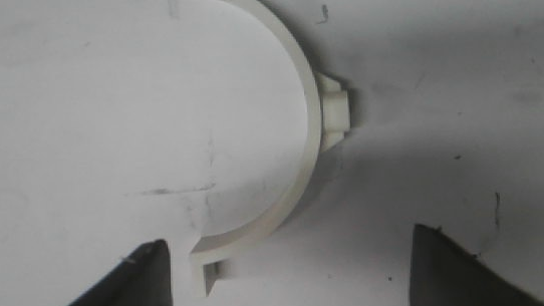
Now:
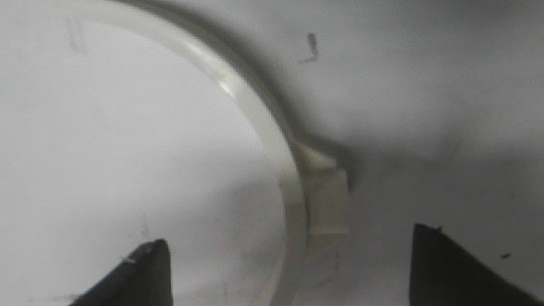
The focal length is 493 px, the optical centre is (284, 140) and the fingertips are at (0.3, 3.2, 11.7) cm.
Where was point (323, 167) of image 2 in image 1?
[333, 88]
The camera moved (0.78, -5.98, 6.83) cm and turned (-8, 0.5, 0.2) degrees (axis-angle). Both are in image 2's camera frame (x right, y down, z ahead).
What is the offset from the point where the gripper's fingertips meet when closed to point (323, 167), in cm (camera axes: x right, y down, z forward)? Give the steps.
Match in image 1: (333, 88)
Lens distortion: small
Without the rotation = (333, 88) rotated by (8, -0.5, -0.2) degrees = (330, 17)
Parallax in y = 17 - 167 = -150 px
Pixels from centre = 17 - 140 = -123 px
Depth = (focal length · move down - pixels from centre · move ahead) / parallax = (493 · (-5.98) - (-123) · 6.83) / (-150) = (-2948.14 - (-840.09)) / (-150) = -2108.05 / (-150) = 14.1 cm
Right of the camera = (x - centre x) · depth / focal length = (323 - 284) · 14.1 / 493 = 1.1 cm
Down from the camera = (y - centre y) · depth / focal length = (167 - 140) · 14.1 / 493 = 0.8 cm
Offset = (right, down, depth) - fingertips = (1.1, 0.8, 14.1) - (0.3, 3.2, 11.7) = (0.8, -2.4, 2.4) cm
Between the fingers? no
